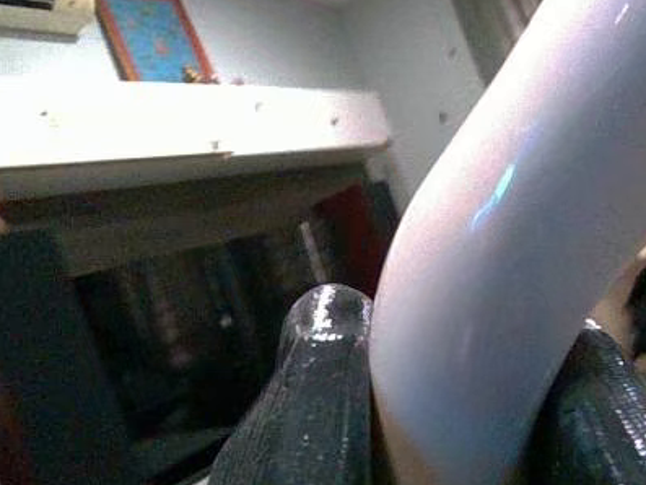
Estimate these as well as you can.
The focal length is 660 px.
Report the depth value at point 490,220. Round it. Tell me briefly.
6cm.
Distance, point 568,389 to point 490,220? Round it. Tell me briefly.
Around 2cm.
Estimate the distance between the camera and point 523,295. Round it. Answer in a sentence.
I'd say 6cm.
How much distance separates the camera from point 557,321? Round it. Answer in a sentence.
I'd estimate 6cm.
